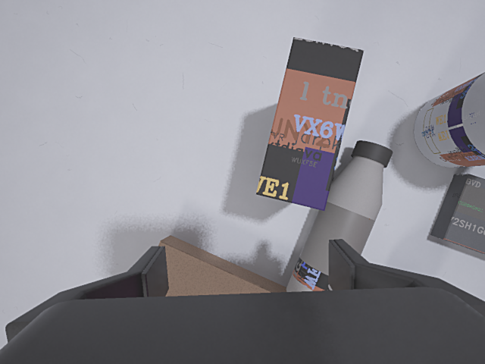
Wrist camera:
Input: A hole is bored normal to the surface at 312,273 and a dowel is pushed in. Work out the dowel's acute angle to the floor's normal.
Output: 32 degrees.
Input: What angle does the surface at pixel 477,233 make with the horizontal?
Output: 0 degrees.
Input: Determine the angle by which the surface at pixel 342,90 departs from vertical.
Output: 90 degrees.
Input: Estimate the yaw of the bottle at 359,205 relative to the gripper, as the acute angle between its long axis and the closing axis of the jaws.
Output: 66 degrees.
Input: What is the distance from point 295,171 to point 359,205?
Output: 4 inches.
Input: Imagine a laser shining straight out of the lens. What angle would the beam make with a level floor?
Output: 84 degrees.
